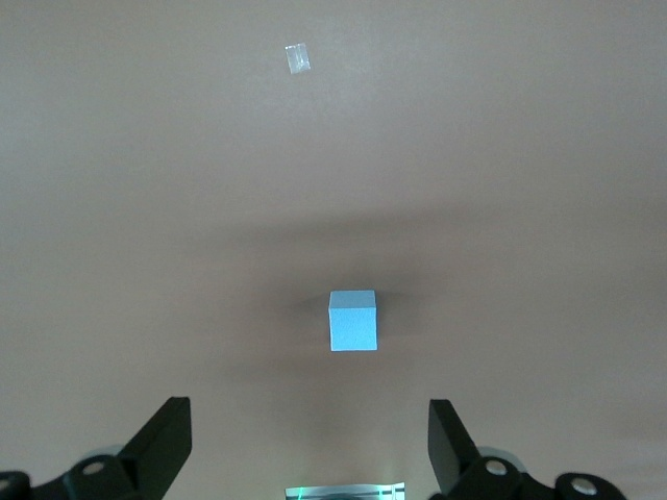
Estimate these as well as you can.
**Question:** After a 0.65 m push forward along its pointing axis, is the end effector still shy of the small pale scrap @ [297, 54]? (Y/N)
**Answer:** N

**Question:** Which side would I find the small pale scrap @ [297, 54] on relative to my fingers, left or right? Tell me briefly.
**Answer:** Left, I think.

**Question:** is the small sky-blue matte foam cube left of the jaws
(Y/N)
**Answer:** N

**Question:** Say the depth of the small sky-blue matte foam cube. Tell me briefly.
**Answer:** Approximately 0.504 m.

